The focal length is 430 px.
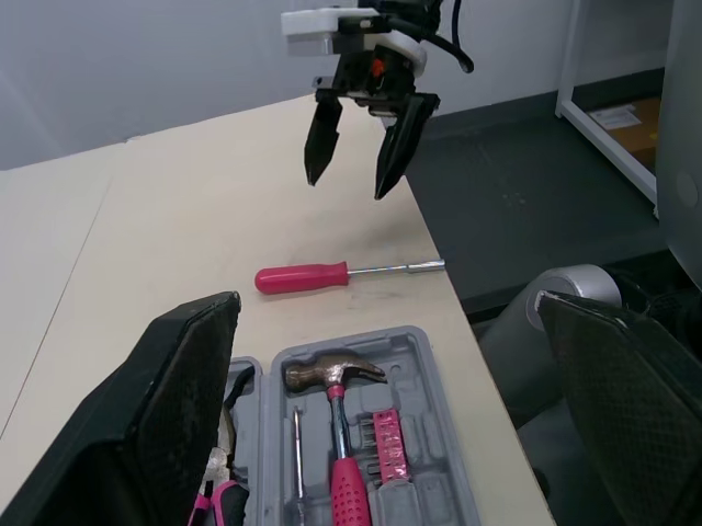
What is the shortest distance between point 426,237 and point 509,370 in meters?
0.170

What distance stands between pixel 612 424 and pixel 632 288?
0.362 metres

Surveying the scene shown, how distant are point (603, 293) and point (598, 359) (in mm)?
348

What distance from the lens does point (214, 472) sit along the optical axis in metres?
0.278

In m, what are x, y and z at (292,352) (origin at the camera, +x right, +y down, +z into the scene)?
(-0.046, 0.067, 0.328)

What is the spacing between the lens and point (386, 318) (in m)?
0.358

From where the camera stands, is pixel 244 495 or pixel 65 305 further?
pixel 65 305

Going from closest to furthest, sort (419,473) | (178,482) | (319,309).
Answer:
(178,482) → (419,473) → (319,309)

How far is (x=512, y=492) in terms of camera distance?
0.836ft

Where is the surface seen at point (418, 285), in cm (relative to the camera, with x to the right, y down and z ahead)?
(5.7, 1.8, 37.6)

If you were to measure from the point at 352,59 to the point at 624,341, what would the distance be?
0.284 meters

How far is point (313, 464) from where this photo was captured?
0.887 feet

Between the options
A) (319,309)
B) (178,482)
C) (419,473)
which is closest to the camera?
(178,482)

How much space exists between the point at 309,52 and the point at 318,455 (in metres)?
0.258

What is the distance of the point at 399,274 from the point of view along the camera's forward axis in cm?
38.9

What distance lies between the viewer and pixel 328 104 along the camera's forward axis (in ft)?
1.108

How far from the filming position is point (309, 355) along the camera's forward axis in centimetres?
32.5

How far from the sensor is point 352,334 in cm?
32.9

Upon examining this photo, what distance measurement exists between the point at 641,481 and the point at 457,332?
0.895 ft

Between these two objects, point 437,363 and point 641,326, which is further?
point 437,363

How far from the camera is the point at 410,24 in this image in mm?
286

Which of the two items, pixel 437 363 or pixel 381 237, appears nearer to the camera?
pixel 437 363

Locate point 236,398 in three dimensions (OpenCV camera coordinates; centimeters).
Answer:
(-8.7, 10.0, 32.1)
